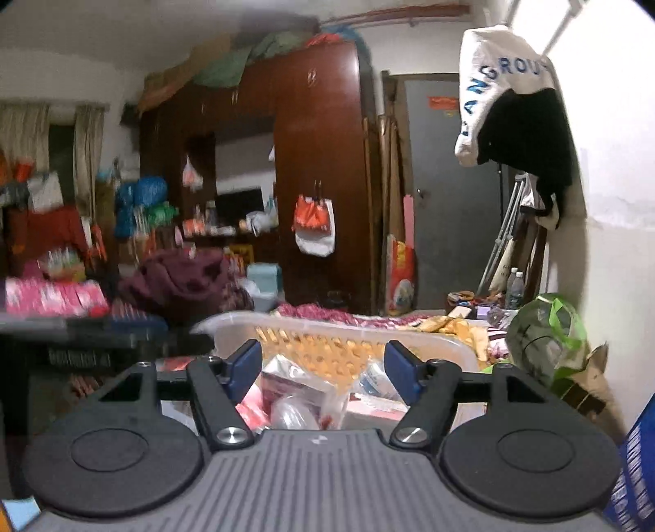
I wonder if the spot at (517, 181) is further away from the camera than the spot at (290, 155). Return a boolean.
False
Tell me if the spot at (179, 188) is beyond 1.8m from the camera. Return a boolean.
True
What is the depth value of the spot at (269, 129)? Answer in a sentence.
The depth of the spot at (269, 129) is 2.71m.
From the camera, how far is the spot at (222, 221)? Answer in a sentence.
The distance from the camera to the spot at (222, 221) is 3.05m.
what's the real distance the spot at (269, 129) to the spot at (222, 221)
Answer in a sentence.
The segment joining the spot at (269, 129) and the spot at (222, 221) has a length of 1.06m.
distance camera the spot at (362, 88)
Answer in a sentence.
The spot at (362, 88) lies at roughly 2.12m from the camera.
Quick check: how far is the spot at (362, 88) from the spot at (179, 188)? Answer in a sentence.
The segment joining the spot at (362, 88) and the spot at (179, 188) has a length of 2.10m.
How far is the spot at (177, 35) from where the picture was taken? Answer in a sentence.
The spot at (177, 35) appears at a camera distance of 2.38m.
